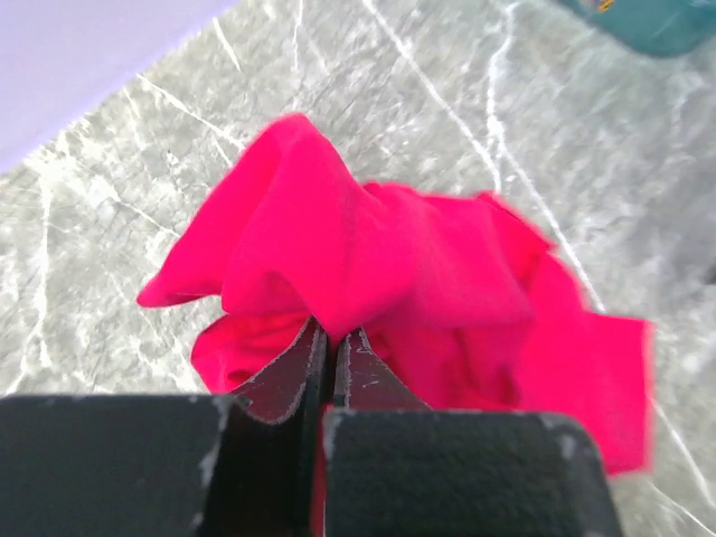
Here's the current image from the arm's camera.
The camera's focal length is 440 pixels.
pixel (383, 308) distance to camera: 140 millimeters.
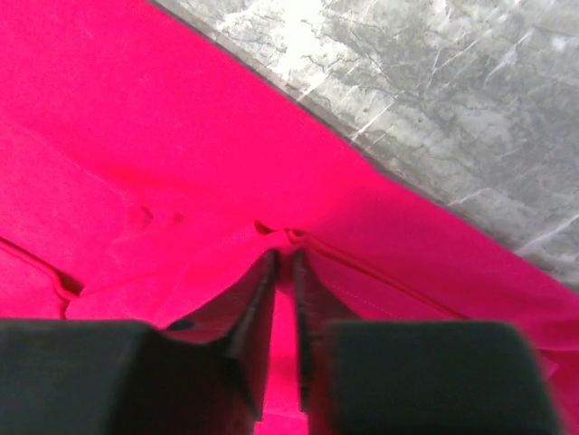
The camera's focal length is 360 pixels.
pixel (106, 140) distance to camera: 139 millimeters.
